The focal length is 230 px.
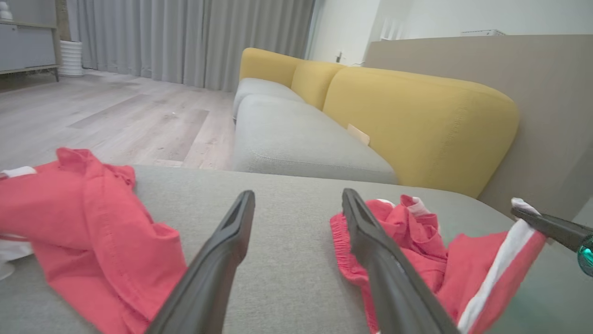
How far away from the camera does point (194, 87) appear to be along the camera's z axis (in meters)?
3.258

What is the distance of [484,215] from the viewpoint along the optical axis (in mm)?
527

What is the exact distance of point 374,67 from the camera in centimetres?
166.9

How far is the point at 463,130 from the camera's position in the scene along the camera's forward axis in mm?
692

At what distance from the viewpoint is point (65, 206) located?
0.659 ft

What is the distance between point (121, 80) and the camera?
2715mm

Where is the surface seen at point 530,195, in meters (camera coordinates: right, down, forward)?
(0.773, 0.060, 0.714)

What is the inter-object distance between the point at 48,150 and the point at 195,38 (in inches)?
106.73

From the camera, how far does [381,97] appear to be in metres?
1.045

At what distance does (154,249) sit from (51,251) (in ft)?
0.296

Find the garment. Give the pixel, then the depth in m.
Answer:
[417, 251], 0.272 m

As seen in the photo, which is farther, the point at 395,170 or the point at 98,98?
the point at 98,98

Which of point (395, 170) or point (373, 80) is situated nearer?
point (395, 170)

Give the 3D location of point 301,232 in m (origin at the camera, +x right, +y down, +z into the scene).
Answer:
(0.007, 0.078, 0.319)

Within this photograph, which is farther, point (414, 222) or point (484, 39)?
point (484, 39)

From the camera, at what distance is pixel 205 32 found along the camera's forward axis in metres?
3.074

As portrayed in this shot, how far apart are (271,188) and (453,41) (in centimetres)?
121.6

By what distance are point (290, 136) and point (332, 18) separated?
2.411 metres
